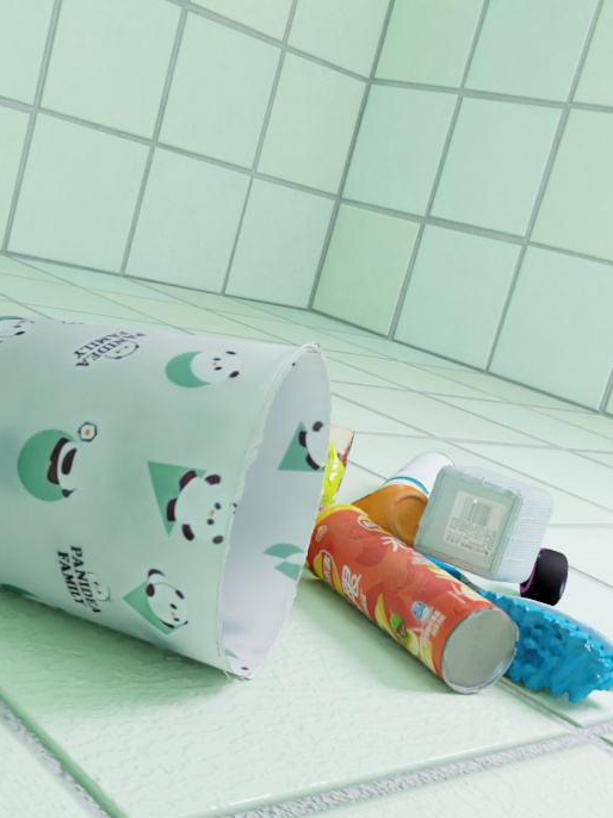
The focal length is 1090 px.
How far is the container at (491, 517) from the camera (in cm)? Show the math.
Opposite edges: (426, 503), (541, 544)
Actual size across the line of sight ~ 10.6 cm
Size in the image = sqrt((541 - 426)**2 + (544 - 503)**2) = 122 px
Depth = focal length * actual size / size in the image = 1090 * 10.6 / 122 = 94.7 cm
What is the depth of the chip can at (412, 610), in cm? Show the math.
Opposite edges: (313, 532), (506, 670)
Actual size across the line of sight ~ 19.2 cm
Size in the image = sqrt((506 - 313)**2 + (670 - 532)**2) = 237 px
Depth = focal length * actual size / size in the image = 1090 * 19.2 / 237 = 88.3 cm
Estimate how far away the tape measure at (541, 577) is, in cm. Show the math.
Opposite edges: (555, 550), (537, 601)
Actual size across the line of sight ~ 5.3 cm
Size in the image = sqrt((555 - 537)**2 + (601 - 550)**2) = 54 px
Depth = focal length * actual size / size in the image = 1090 * 5.3 / 54 = 107.0 cm
